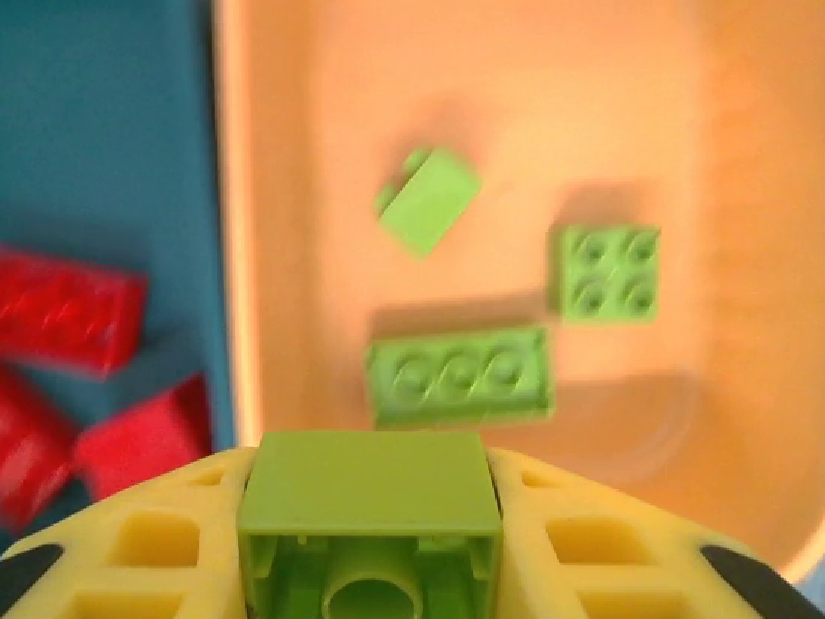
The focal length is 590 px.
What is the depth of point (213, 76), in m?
0.162
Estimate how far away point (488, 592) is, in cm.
6.6
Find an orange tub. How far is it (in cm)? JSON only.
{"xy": [628, 60], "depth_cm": 20.7}
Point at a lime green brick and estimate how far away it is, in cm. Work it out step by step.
Location: (369, 527)
Edge pixels: (238, 528), (500, 528)
Size in pixels = 500 − 238 = 262 px
Physical size ≈ 2.9 cm
Distance = focal length × physical size ÷ size in pixels = 590 × 2.9 ÷ 262 = 6.5 cm
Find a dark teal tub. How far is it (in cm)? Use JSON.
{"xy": [51, 131], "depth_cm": 22.5}
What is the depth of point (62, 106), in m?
0.224
